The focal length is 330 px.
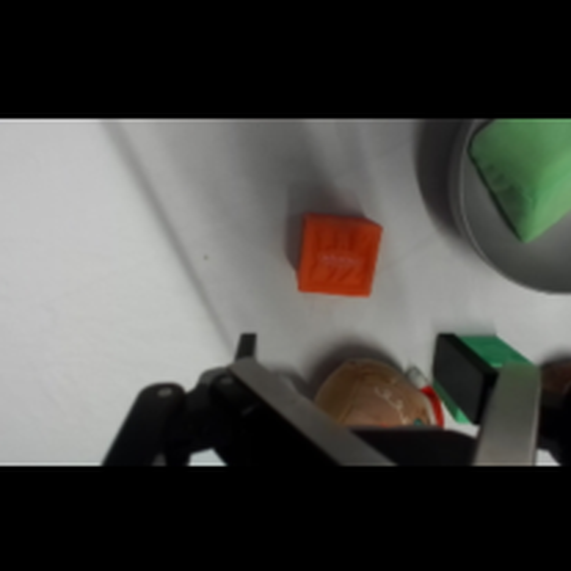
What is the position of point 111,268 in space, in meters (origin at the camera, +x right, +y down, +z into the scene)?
(-0.161, -0.015, 0.307)

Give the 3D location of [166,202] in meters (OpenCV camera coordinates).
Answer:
(-0.103, -0.072, 0.290)

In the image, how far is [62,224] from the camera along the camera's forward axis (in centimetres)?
29.6

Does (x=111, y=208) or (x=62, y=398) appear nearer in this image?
(x=111, y=208)

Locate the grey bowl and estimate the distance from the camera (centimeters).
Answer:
(456,191), 23.5 centimeters

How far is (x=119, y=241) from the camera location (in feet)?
0.982

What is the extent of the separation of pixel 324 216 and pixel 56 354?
29.8 cm

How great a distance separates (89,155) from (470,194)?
0.318 metres

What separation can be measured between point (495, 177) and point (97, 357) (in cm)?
39.1

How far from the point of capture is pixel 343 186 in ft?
0.933

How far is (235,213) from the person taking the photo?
292 millimetres

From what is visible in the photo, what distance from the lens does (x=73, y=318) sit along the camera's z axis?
0.321 meters

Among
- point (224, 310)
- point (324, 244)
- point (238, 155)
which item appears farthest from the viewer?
point (224, 310)

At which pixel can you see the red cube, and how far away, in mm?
(340, 255), 249 mm

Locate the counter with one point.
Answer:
(95, 288)

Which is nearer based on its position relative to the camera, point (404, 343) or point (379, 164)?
point (379, 164)

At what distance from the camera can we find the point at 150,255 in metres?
0.303

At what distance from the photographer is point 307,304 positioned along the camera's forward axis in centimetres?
31.4

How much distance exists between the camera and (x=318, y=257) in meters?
0.249

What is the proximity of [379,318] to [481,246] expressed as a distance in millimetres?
103
